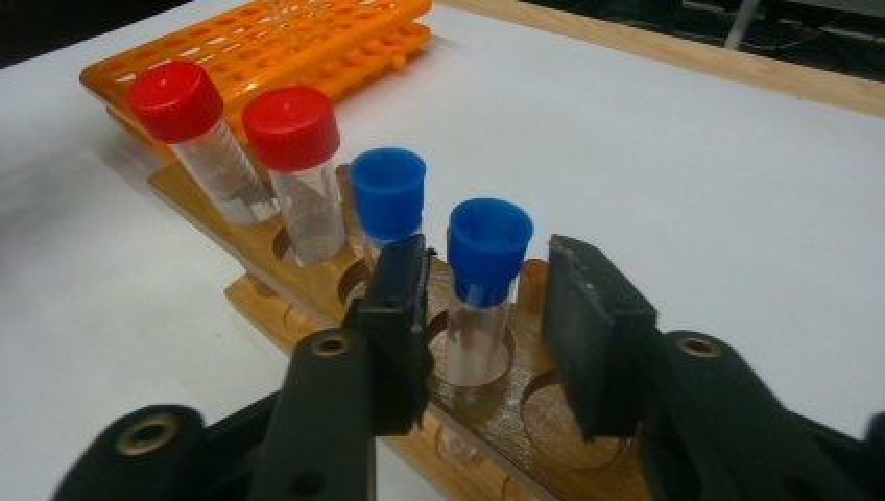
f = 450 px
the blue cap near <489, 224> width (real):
0.013 m
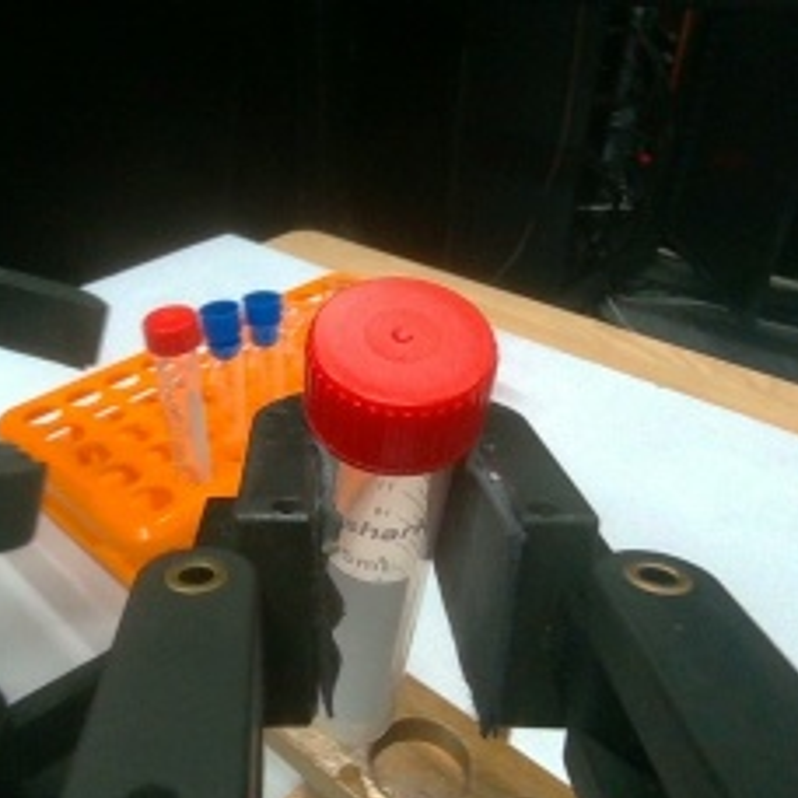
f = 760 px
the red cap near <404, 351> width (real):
0.016 m
